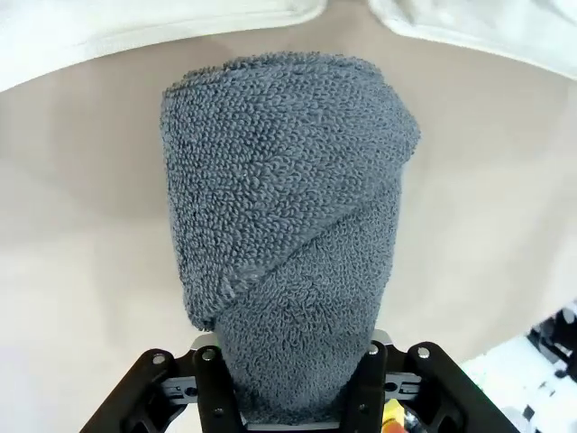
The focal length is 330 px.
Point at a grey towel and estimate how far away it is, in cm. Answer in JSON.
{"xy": [289, 146], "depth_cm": 7.9}
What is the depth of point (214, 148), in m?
0.080
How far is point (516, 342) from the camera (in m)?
0.508
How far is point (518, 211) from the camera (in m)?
0.248
